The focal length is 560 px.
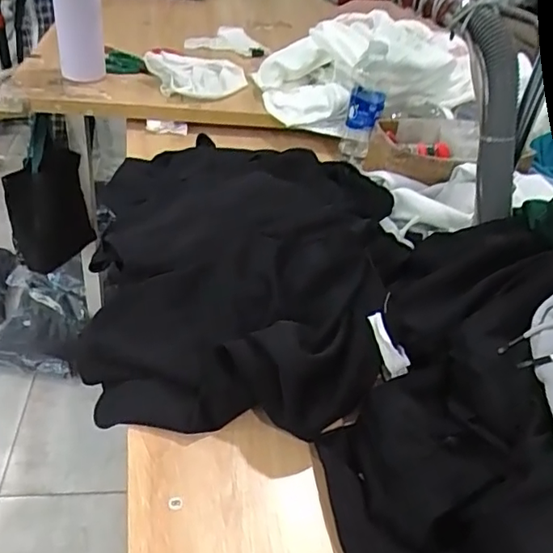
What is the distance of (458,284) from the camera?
2.071 feet

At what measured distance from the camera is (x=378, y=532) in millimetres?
455

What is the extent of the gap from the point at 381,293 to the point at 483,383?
14.7 cm

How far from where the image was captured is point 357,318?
584 mm

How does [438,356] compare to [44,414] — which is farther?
[44,414]

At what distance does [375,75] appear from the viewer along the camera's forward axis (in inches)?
38.70

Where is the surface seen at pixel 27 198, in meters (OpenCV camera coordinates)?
(-0.550, -0.172, 1.236)

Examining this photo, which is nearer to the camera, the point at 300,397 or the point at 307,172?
the point at 300,397

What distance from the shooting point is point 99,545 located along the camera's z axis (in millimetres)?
1162

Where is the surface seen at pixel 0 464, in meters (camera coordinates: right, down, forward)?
(-0.630, 0.429, 1.283)

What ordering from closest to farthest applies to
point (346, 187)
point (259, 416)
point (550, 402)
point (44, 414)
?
point (550, 402) < point (259, 416) < point (346, 187) < point (44, 414)

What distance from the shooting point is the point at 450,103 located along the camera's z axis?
105.6cm

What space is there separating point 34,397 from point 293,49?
1.05 m

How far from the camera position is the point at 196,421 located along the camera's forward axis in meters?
0.53

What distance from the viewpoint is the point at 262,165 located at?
2.899ft

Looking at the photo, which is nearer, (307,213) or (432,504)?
(432,504)

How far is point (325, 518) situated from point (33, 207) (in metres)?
1.04

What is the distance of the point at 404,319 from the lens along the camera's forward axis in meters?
0.61

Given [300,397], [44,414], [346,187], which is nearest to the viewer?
[300,397]

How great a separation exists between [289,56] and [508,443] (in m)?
0.90

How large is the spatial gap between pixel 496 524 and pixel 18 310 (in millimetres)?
1464

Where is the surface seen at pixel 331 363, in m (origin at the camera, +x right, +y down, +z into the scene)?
(0.052, 0.083, 0.538)

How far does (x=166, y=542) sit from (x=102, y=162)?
2116mm
